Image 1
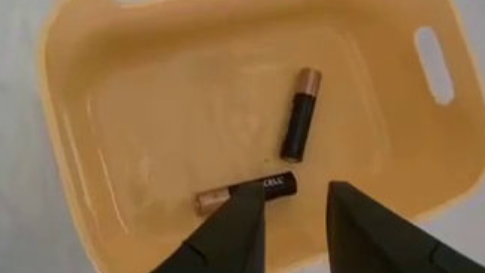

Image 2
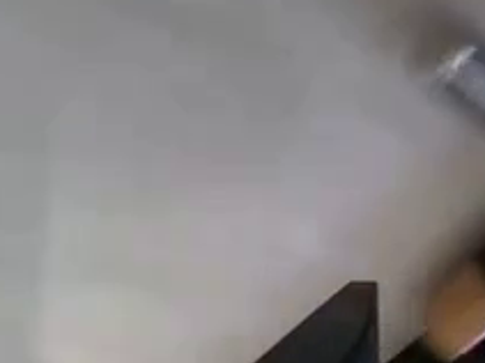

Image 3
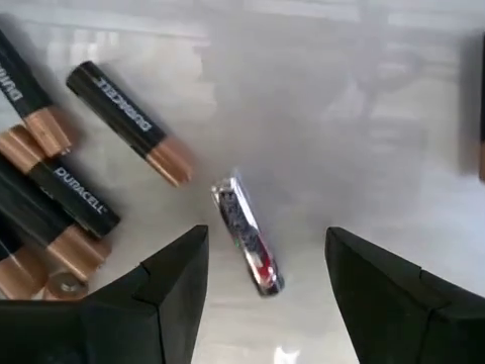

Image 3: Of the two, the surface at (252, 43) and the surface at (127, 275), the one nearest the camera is the surface at (127, 275).
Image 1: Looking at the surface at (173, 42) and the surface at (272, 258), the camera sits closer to the surface at (272, 258).
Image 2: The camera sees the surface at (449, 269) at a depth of 145 mm.
